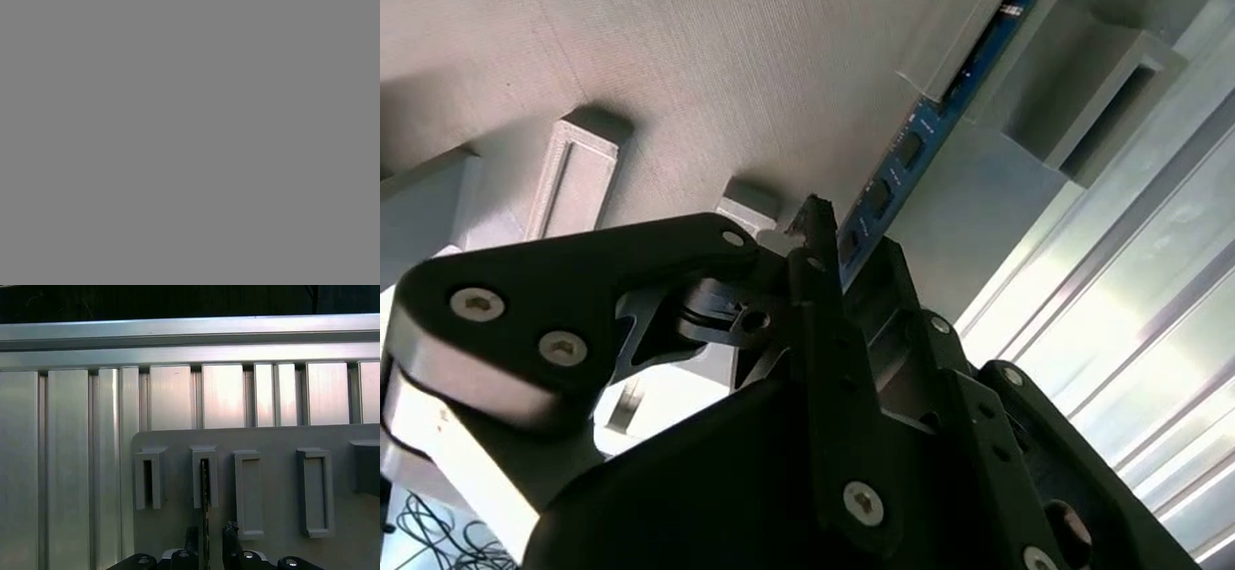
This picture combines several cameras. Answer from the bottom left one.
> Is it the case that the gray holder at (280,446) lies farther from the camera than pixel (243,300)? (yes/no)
No.
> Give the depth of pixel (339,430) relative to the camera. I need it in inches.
6.8 inches.
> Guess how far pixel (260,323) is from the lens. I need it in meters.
0.179 meters.
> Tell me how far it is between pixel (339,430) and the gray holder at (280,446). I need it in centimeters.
4.7 centimeters.
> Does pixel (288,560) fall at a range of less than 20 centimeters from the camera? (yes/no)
Yes.
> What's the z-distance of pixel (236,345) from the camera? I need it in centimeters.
18.0 centimeters.
